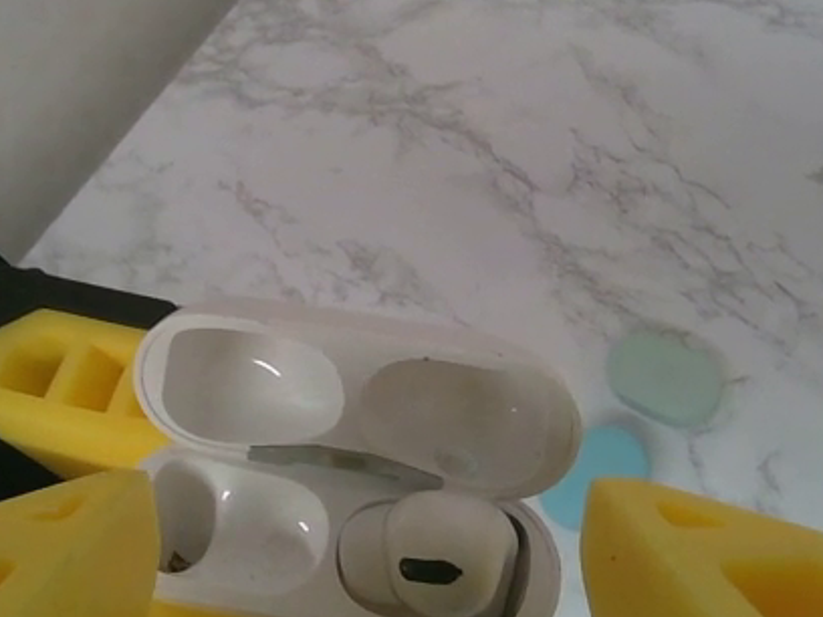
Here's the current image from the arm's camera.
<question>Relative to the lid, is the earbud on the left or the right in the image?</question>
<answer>right</answer>
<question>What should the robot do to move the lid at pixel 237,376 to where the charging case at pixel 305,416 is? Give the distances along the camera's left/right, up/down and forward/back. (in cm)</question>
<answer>0.9 right, 0.5 down, 0.1 back</answer>
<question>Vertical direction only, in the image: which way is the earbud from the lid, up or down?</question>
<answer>down</answer>
